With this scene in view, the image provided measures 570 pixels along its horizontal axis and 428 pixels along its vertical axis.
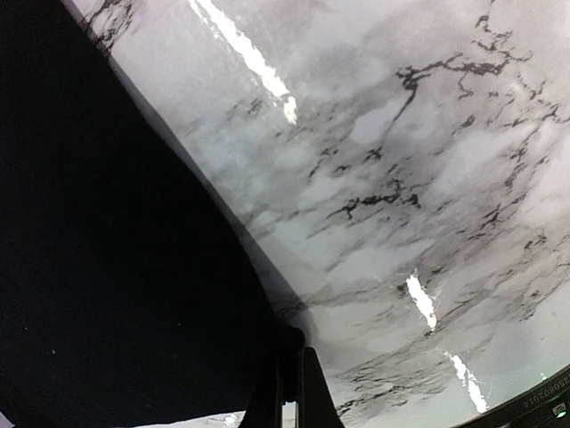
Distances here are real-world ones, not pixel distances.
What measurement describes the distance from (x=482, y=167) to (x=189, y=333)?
101mm

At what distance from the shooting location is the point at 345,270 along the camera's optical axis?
8.1 centimetres

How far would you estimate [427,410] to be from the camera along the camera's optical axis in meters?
0.102

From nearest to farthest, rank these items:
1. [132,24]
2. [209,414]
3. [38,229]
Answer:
1. [132,24]
2. [38,229]
3. [209,414]

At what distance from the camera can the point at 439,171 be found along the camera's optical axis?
0.216 ft

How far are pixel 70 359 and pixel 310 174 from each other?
158mm

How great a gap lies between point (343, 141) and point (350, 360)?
0.073 m

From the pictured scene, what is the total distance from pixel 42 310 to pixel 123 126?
0.347 ft

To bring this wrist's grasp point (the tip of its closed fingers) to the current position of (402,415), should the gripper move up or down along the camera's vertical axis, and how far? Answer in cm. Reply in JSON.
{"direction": "down", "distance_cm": 3.7}

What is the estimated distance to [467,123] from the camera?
0.198 ft

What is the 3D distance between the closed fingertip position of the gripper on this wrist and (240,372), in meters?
0.017

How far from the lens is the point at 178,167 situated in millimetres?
76

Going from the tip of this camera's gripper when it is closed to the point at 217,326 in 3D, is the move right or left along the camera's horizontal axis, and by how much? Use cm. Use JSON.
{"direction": "left", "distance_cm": 2.0}

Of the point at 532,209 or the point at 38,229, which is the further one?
the point at 38,229

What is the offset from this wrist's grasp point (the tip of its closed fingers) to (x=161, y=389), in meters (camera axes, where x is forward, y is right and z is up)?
(0.024, -0.054, -0.029)

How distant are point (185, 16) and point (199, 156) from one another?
36mm

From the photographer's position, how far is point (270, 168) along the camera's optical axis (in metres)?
0.073

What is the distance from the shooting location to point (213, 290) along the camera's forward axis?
0.286 feet

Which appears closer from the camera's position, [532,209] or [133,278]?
[532,209]

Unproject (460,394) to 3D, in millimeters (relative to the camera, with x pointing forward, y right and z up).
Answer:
(96, 76, -76)

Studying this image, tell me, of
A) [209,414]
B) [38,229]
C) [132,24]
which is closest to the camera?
[132,24]

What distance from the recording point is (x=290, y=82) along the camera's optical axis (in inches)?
2.53

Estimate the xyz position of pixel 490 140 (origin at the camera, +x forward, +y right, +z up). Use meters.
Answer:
(0.060, 0.051, 0.017)

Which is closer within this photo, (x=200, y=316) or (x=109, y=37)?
(x=109, y=37)

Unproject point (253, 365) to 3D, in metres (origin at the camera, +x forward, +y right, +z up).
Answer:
(0.097, -0.008, -0.053)

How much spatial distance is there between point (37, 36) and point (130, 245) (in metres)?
0.071

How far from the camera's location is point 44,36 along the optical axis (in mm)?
61
